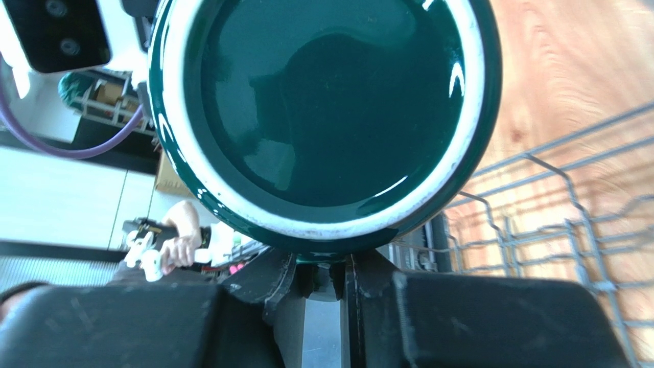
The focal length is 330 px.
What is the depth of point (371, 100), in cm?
8.6
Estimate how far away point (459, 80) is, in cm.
8.3
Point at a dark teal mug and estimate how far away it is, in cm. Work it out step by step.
Position in the image: (325, 101)
Endpoints: (158, 129), (492, 129)
Apparent span = 492 - 158 = 334 px
Real span ≈ 8.3 cm
Distance = focal length · real span / apparent span = 330 · 8.3 / 334 = 8.2 cm
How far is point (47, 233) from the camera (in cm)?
302.0
